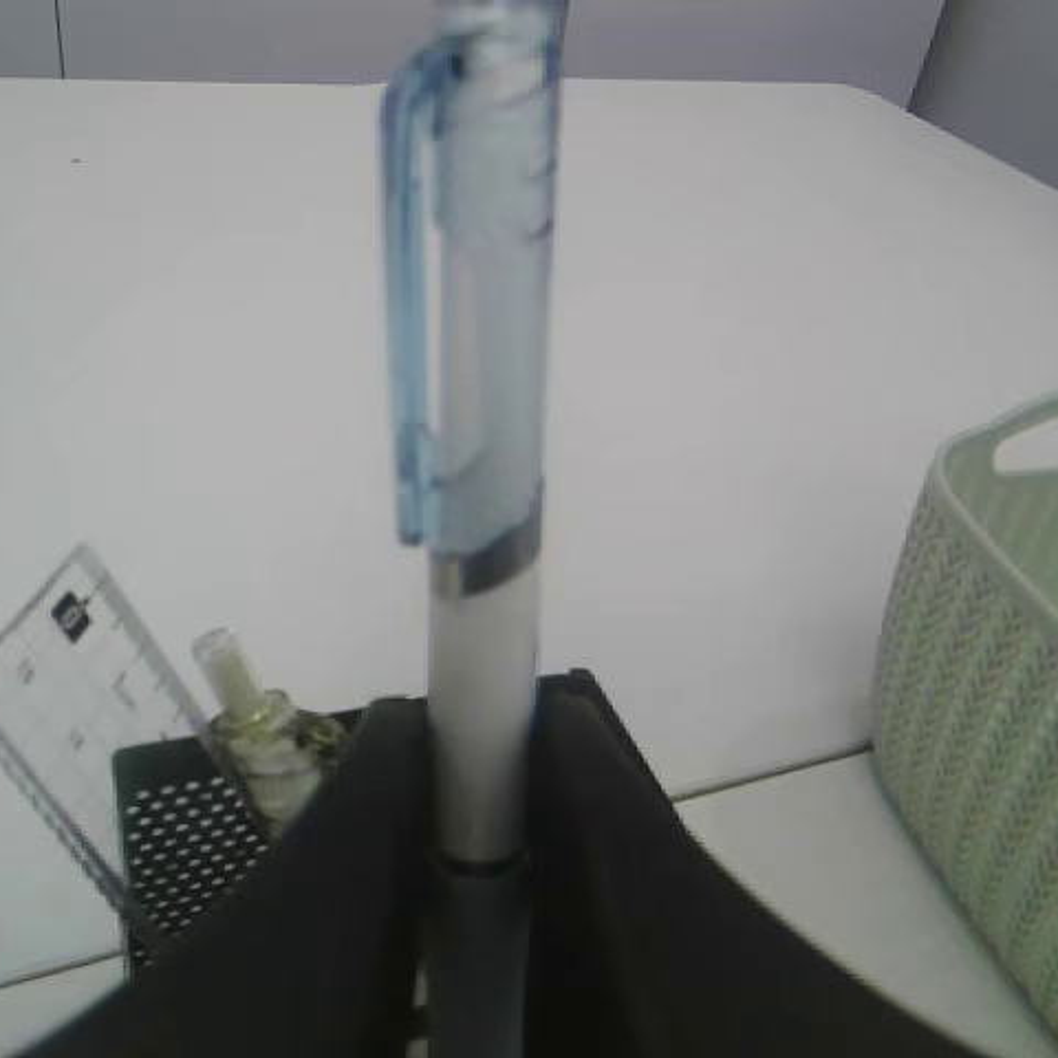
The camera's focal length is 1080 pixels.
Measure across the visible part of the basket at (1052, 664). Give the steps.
Real size ~ 13.7 cm
Edges: (1018, 411), (1018, 986)
Apparent size = 986 - 411 = 575 px
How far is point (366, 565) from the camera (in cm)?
33.8
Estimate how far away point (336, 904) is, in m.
0.08
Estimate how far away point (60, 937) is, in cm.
23.0
